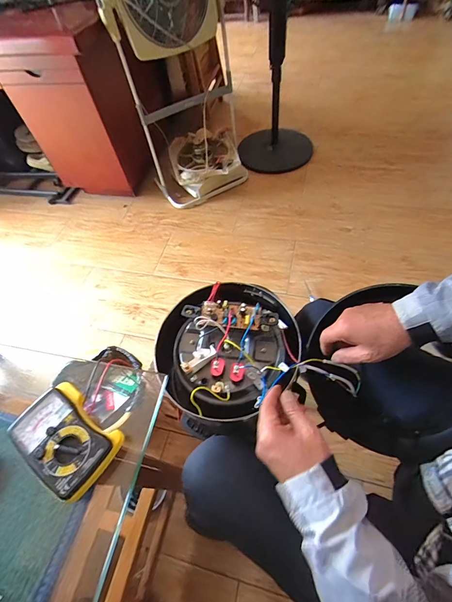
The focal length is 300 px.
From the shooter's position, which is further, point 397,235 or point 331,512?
point 397,235

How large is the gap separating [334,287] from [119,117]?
1199 millimetres

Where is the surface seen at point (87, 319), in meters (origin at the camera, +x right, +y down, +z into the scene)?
(-0.587, 0.079, 1.280)

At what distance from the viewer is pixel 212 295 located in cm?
59.1

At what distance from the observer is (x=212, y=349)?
555mm

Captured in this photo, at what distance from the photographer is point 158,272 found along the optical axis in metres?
1.388

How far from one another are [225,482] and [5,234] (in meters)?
1.812

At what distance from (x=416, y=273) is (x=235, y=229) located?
0.817 meters

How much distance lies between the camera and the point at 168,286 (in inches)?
53.05

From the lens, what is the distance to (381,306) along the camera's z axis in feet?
1.467

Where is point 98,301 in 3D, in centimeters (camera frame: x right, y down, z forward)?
(-56.5, 0.1, 133.6)

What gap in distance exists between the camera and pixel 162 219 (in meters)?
1.581

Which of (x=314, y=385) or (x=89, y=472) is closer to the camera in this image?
(x=89, y=472)

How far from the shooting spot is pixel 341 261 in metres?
1.323

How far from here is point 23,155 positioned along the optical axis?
182.6 cm

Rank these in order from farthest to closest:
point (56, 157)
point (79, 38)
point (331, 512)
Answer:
point (56, 157) > point (79, 38) > point (331, 512)

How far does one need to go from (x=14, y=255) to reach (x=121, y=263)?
1.878 feet

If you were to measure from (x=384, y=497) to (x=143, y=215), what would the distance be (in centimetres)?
154.2

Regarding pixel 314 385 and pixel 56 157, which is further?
pixel 56 157

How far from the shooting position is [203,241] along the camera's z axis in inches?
57.87

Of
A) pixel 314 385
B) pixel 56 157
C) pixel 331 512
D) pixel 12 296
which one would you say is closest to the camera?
pixel 331 512

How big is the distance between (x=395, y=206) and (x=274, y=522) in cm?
151.1

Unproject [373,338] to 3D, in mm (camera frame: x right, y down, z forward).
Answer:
(205, 52, 420)
